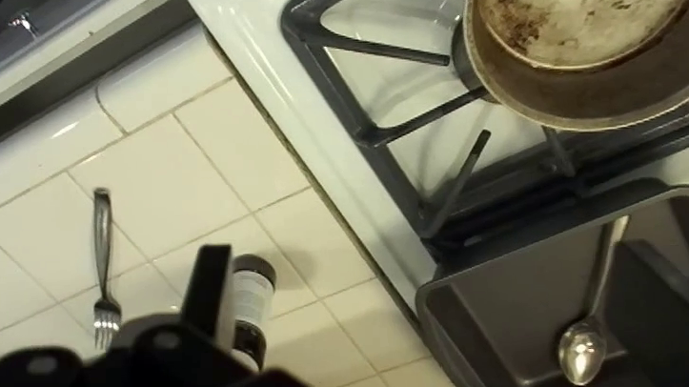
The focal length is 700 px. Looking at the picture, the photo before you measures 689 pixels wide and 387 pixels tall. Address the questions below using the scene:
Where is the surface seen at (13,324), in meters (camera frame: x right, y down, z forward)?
(-0.326, 0.129, 0.669)

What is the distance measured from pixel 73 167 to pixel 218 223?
0.421ft

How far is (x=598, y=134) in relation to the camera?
0.545 metres

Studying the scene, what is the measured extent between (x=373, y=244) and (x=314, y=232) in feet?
0.174

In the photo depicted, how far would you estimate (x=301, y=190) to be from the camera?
1.873 ft

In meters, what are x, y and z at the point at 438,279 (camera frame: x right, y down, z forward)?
(0.072, 0.067, 0.549)

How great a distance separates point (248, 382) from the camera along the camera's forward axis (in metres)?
0.096

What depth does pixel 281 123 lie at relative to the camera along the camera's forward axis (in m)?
0.537

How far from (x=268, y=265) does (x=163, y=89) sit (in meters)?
0.184

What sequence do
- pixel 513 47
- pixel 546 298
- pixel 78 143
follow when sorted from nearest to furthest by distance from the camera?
pixel 513 47 < pixel 78 143 < pixel 546 298

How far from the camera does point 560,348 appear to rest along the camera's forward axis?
0.635 metres

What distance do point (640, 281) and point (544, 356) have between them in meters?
0.540

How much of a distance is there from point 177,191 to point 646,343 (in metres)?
0.472

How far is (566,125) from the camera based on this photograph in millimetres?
443

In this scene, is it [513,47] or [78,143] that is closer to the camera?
[513,47]

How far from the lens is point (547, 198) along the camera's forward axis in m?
0.561

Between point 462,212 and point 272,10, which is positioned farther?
point 462,212

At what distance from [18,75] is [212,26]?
7.94 inches

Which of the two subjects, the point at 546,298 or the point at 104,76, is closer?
the point at 104,76

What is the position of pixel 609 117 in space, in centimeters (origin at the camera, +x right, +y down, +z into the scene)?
(16.2, -4.7, 44.3)

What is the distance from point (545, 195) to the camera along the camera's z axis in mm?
560

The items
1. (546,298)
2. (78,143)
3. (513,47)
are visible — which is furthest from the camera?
(546,298)

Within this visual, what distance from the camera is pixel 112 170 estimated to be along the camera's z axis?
0.563 m
